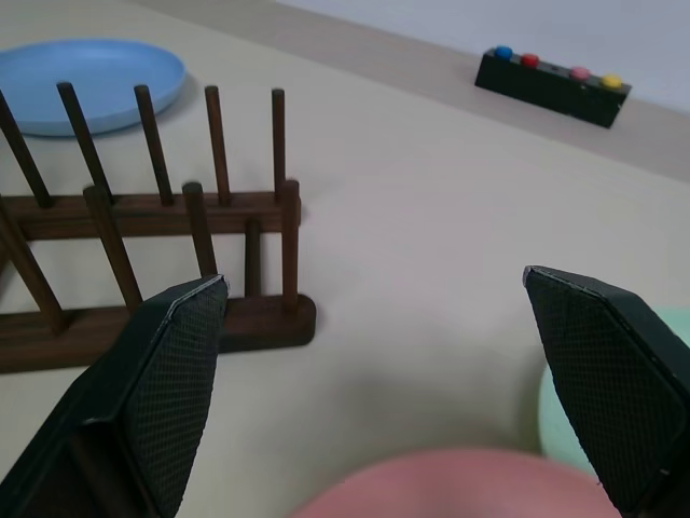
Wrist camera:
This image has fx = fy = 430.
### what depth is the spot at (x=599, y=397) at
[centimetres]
7.4 cm

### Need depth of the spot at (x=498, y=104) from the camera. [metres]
0.509 m

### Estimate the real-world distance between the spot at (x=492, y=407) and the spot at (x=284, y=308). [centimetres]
11.1 cm

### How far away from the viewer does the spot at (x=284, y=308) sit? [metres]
0.217 m

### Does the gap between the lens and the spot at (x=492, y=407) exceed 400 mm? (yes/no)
No

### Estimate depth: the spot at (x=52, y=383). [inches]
7.9 in

